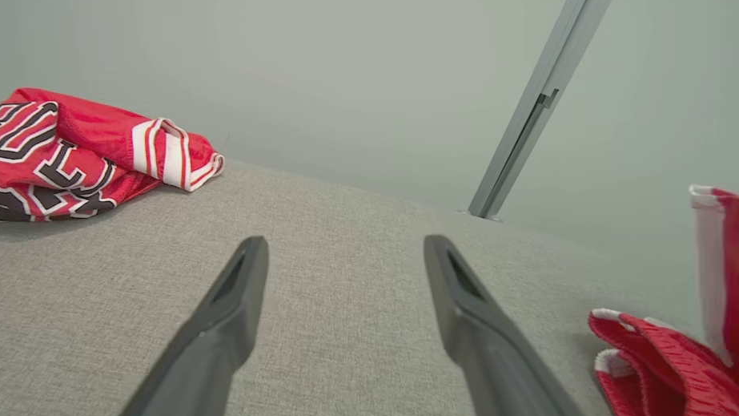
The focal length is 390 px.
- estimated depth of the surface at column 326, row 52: 63.7 centimeters
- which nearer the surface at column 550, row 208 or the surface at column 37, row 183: the surface at column 37, row 183
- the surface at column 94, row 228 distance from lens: 27.4 centimeters
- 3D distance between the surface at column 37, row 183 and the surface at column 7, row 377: 11.9 centimeters
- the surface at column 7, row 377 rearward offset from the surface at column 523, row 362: 10.7 centimeters
